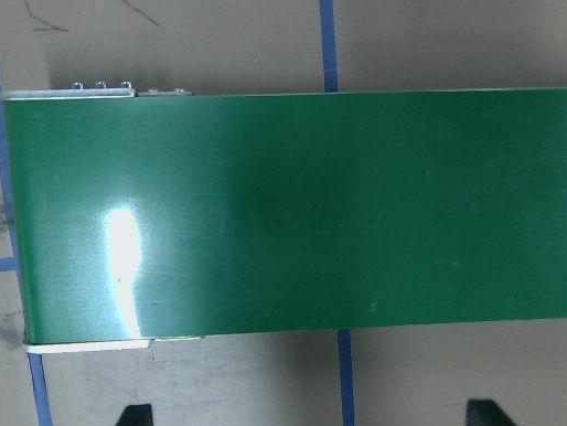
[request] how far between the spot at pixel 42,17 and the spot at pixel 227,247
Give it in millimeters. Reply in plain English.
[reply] Close to 214 mm.
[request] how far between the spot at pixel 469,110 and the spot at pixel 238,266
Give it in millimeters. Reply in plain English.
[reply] Close to 177 mm.
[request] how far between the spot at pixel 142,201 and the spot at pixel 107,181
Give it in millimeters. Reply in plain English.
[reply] Close to 24 mm.
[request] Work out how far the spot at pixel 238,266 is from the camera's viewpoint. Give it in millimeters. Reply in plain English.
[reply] Somewhere near 327 mm.
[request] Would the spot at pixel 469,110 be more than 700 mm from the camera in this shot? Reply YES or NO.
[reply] NO
